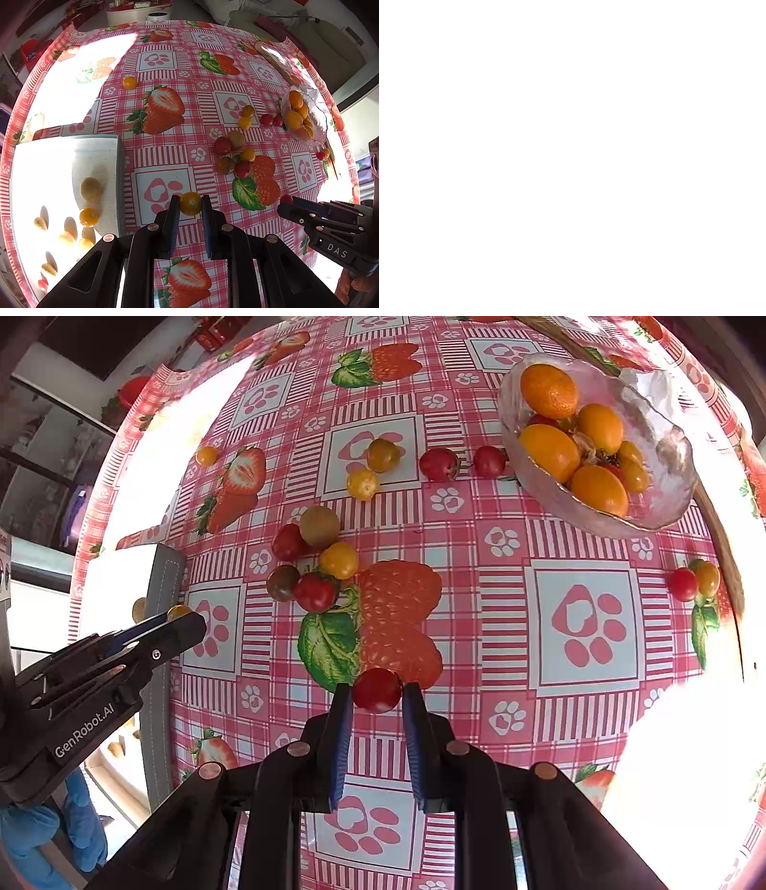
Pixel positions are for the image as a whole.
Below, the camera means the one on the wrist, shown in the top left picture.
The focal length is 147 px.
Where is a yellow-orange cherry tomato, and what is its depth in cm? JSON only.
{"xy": [190, 203], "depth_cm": 11.6}
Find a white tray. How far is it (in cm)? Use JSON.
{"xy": [71, 156], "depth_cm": 14.9}
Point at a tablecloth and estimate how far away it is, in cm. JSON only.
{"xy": [165, 151], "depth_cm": 17.8}
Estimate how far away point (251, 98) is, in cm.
23.5
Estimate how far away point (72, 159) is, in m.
0.149
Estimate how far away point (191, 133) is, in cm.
19.3
